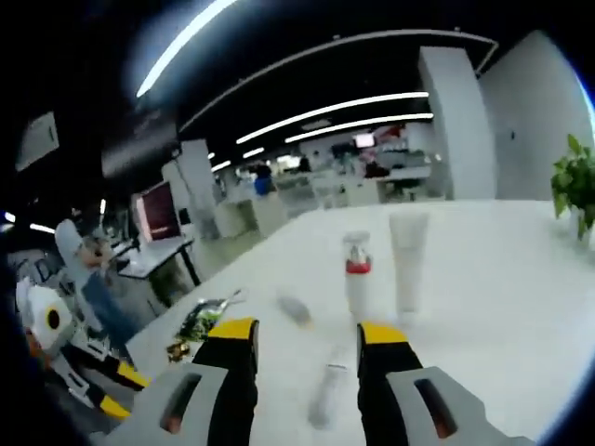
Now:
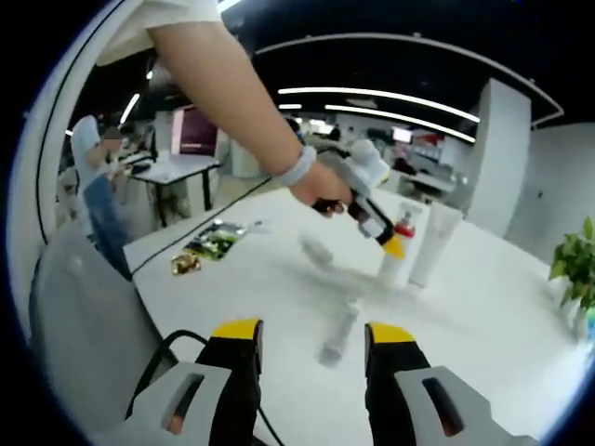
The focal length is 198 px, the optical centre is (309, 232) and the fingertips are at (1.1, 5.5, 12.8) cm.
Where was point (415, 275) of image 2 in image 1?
[402, 302]
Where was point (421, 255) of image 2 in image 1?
[400, 276]
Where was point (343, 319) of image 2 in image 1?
[329, 375]
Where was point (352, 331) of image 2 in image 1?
[338, 389]
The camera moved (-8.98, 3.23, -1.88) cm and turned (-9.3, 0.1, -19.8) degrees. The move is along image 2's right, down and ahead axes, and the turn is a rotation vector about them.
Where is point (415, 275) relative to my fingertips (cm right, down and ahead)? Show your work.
In image 1: (402, 302)
Lens distortion: too large to triangulate
Depth ≈ 32.0 cm
Right of the camera ≈ 19.4 cm
Down from the camera ≈ 7.9 cm
From the fingertips = (right, down, depth) - fingertips = (19.4, 7.9, 32.0) - (1.1, 5.5, 12.8) = (18.3, 2.4, 19.2) cm
Is that point where the fingertips would close? no
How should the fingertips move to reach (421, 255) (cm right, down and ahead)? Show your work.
In image 1: (400, 276)
Lens distortion: too large to triangulate
Depth ≈ 30.3 cm
Right of the camera ≈ 19.5 cm
Down from the camera ≈ 3.9 cm
From the fingertips = (right, down, depth) - fingertips = (19.5, 3.9, 30.3) - (1.1, 5.5, 12.8) = (18.4, -1.6, 17.5) cm
Is that point where the fingertips would close? no
